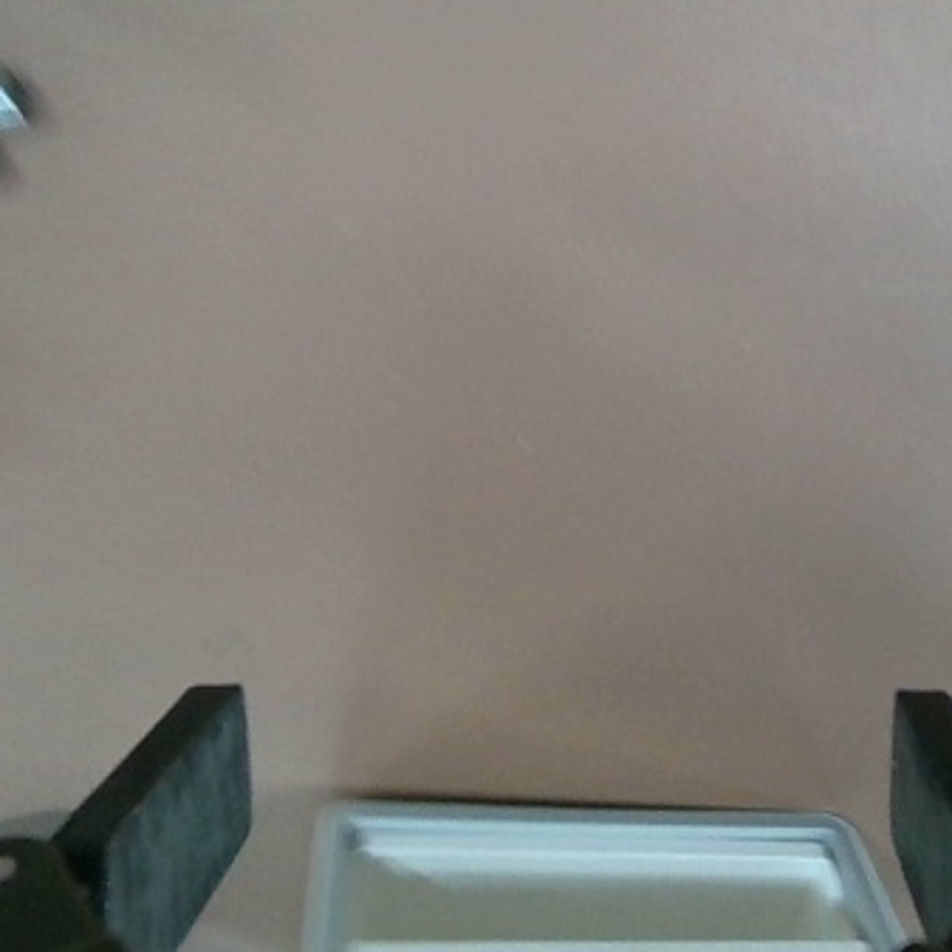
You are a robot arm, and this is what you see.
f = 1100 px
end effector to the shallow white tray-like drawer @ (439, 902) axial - 360 mm
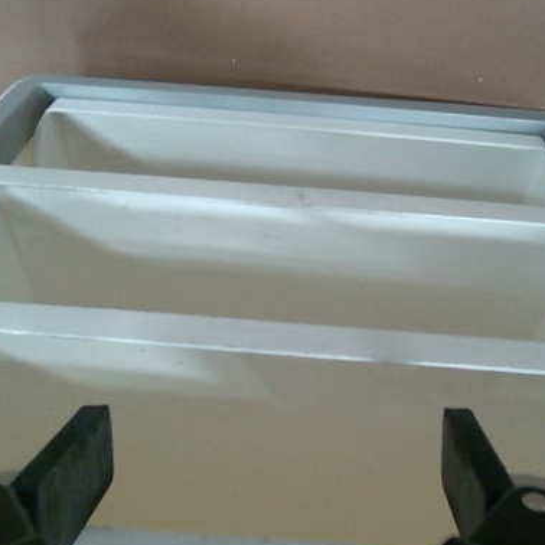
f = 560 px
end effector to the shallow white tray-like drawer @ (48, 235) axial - 81 mm
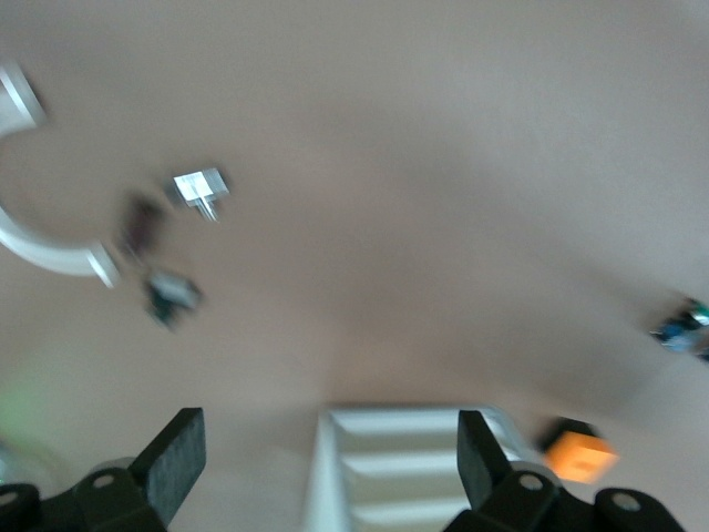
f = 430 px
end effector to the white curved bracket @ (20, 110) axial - 234 mm
